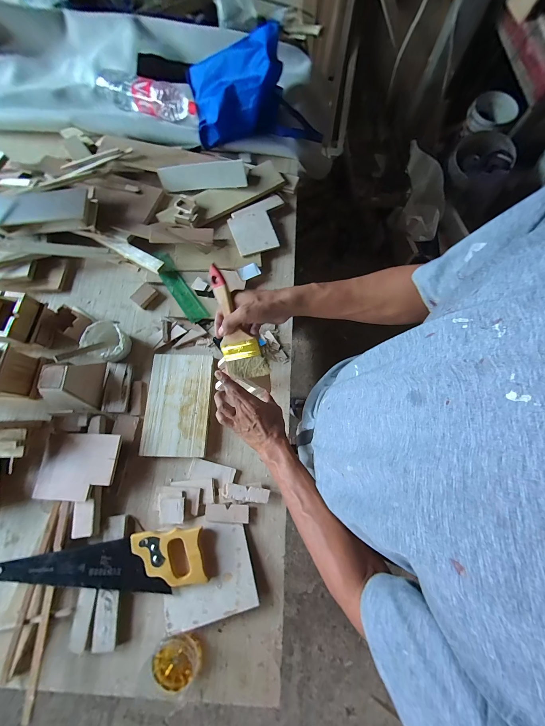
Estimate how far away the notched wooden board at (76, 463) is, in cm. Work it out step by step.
Edge pixels: (40, 467), (116, 467)
Actual size ≈ 16.3 cm
Size in pixels = 116 - 40 = 76 px
Focal length ≈ 260 px
Depth = focal length · actual size / size in pixels = 260 · 16.3 / 76 = 55.8 cm
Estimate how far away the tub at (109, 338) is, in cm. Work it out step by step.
Edge pixels: (78, 342), (131, 342)
Actual size ≈ 12.9 cm
Size in pixels = 131 - 78 = 53 px
Depth = focal length · actual size / size in pixels = 260 · 12.9 / 53 = 63.3 cm
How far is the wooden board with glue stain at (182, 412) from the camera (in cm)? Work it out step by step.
Edge pixels: (184, 354), (171, 458)
Actual size ≈ 24.2 cm
Size in pixels = √((184 - 171)² + (458 - 354)²) = 105 px
Depth = focal length · actual size / size in pixels = 260 · 24.2 / 105 = 59.9 cm
